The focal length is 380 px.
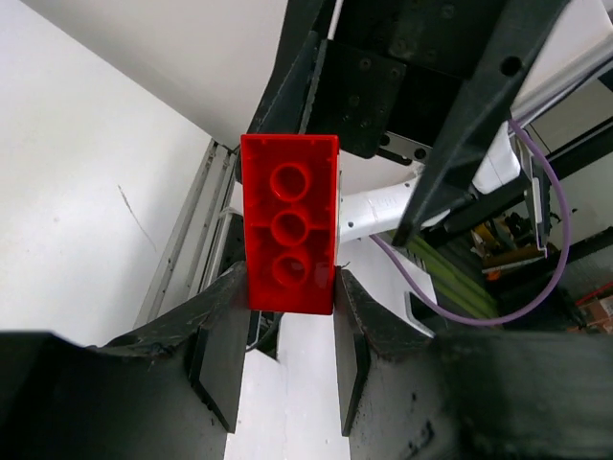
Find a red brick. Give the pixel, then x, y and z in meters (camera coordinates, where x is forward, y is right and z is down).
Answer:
(289, 220), at (0.131, -0.006, -0.004)

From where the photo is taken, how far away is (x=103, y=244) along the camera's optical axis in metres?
0.424

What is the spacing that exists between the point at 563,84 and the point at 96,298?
71.8 centimetres

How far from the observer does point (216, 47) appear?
24.03 inches

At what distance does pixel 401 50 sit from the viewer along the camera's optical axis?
0.549 ft

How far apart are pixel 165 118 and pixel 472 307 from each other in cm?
359.0

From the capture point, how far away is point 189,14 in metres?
0.576

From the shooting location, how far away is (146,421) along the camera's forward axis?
0.190 ft

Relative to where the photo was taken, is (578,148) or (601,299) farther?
(601,299)

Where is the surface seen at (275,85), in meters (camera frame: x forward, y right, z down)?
(0.144, -0.012, -0.057)

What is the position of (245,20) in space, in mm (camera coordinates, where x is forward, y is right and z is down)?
(579, -94, -330)

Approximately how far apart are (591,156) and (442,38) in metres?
3.480

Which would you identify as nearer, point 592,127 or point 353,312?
point 353,312

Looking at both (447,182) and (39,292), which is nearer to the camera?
(447,182)

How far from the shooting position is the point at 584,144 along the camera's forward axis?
2798mm

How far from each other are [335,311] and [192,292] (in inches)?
15.53

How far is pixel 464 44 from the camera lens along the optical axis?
6.17 inches

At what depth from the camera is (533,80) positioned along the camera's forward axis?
602 mm
